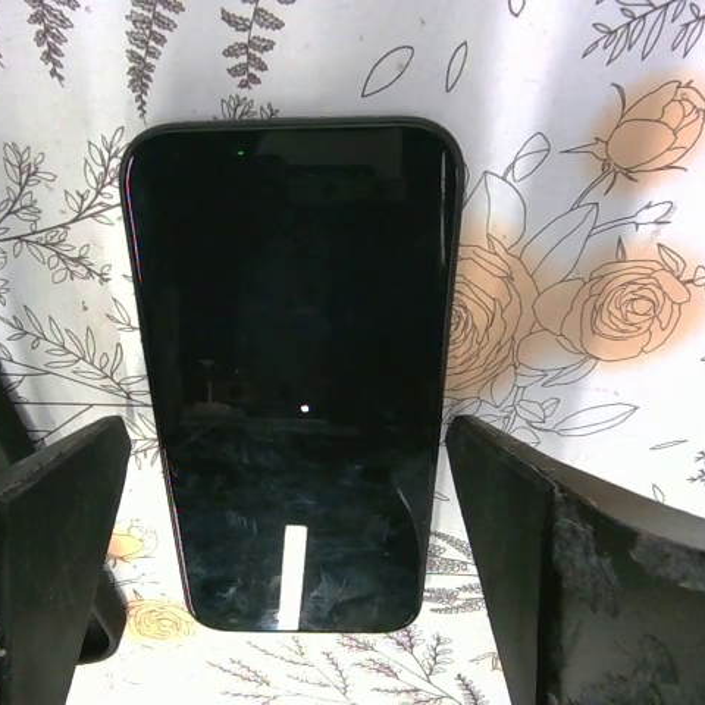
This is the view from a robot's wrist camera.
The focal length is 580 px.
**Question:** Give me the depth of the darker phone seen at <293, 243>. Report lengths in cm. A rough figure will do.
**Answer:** 12 cm

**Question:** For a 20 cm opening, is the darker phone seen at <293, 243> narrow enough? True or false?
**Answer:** True

